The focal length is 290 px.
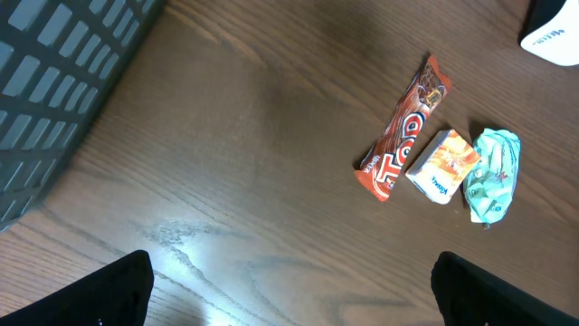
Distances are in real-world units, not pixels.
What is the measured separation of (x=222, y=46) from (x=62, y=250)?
0.894 ft

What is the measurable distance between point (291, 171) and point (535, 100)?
34.0 cm

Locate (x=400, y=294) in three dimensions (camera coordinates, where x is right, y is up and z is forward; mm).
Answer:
(131, -159, 355)

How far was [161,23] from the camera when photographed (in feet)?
1.038

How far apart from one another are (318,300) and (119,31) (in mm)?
335

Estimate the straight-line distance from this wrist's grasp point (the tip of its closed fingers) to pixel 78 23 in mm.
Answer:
209

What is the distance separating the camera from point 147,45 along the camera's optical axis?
314 millimetres

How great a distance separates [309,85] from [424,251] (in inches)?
9.65

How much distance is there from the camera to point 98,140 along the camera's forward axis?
12.05 inches

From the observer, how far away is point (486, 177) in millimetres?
339

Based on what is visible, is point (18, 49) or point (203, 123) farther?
point (203, 123)

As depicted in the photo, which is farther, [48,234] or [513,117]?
[513,117]

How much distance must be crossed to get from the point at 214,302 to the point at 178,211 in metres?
0.109

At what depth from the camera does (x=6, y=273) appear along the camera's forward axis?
0.293 meters

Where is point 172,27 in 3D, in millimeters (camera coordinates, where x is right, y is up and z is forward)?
(-131, 148, 318)

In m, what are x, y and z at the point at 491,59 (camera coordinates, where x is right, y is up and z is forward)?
(0.258, 0.135, 0.376)

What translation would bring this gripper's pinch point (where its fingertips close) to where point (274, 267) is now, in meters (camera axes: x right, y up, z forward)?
(-0.019, -0.084, 0.238)

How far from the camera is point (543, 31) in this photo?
0.346 metres

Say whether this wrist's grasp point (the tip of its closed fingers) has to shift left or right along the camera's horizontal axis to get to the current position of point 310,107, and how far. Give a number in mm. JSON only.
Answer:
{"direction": "right", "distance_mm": 22}

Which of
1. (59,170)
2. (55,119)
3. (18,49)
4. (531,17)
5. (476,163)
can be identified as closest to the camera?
(18,49)

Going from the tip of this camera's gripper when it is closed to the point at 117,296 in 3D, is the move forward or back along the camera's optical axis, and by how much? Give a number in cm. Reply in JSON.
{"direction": "back", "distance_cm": 1.8}

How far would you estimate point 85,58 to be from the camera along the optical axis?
21.8 cm

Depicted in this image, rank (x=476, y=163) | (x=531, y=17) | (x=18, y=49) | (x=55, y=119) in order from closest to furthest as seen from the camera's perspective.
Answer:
1. (x=18, y=49)
2. (x=55, y=119)
3. (x=476, y=163)
4. (x=531, y=17)

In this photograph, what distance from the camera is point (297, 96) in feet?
1.109

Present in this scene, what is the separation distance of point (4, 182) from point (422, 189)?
0.386m

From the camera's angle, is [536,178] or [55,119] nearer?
[55,119]

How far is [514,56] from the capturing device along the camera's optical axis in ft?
1.252
